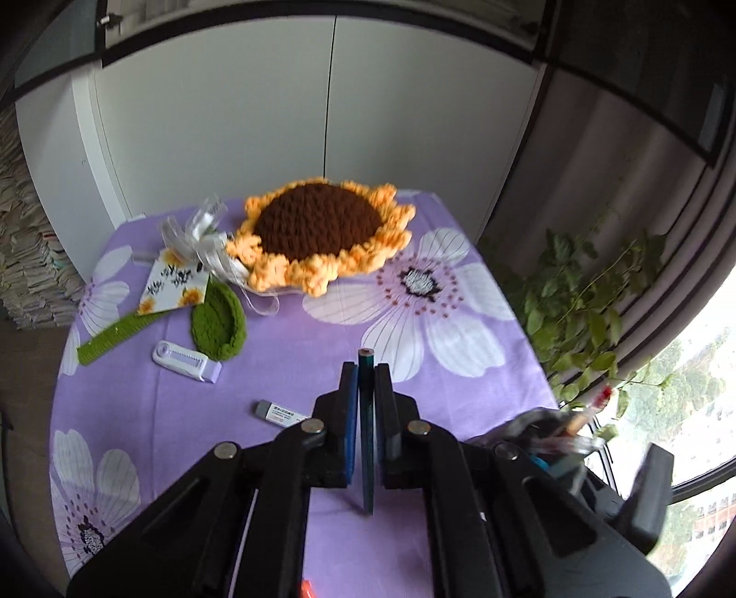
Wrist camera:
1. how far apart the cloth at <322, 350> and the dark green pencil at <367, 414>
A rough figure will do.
roughly 149mm
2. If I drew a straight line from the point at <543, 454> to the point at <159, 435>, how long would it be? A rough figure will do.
roughly 290mm
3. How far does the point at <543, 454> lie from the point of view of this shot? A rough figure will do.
roughly 115mm
